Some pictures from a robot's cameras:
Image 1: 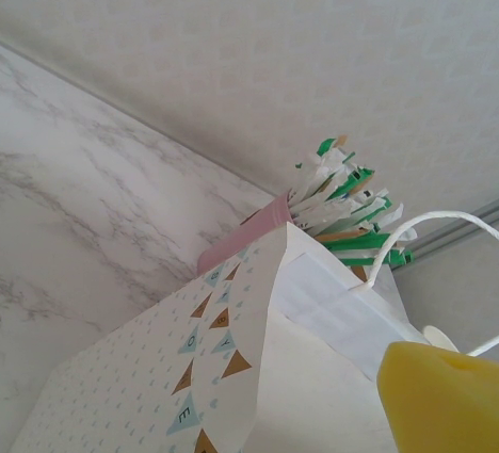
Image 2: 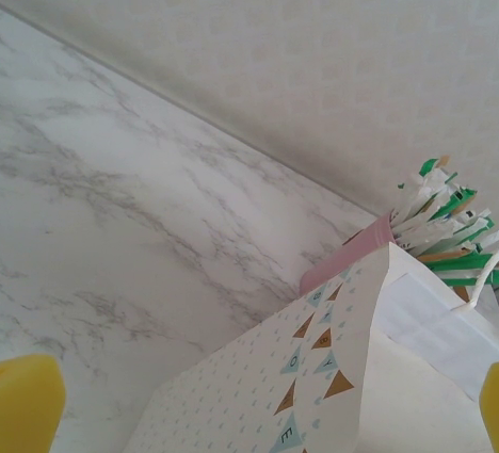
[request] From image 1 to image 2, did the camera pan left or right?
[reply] left
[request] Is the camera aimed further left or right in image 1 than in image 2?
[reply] right
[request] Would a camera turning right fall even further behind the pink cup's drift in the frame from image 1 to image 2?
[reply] no
